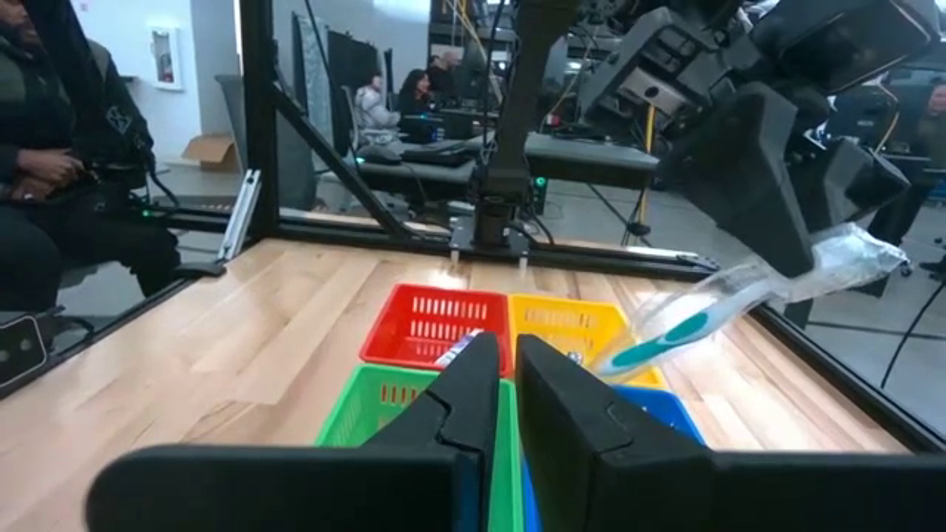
### Can you see if the yellow basket @ <577, 324> is left of the fingertips?
no

### Exercise: find the lateral displacement from the fingertips to the red basket @ <429, 316>.
left by 5.3 cm

### Check whether the toothbrush @ <714, 316> lies right of the TCP.
yes

### Robot, how far forward along the tool axis is the toothbrush @ <714, 316> from your fingertips?
9.4 cm

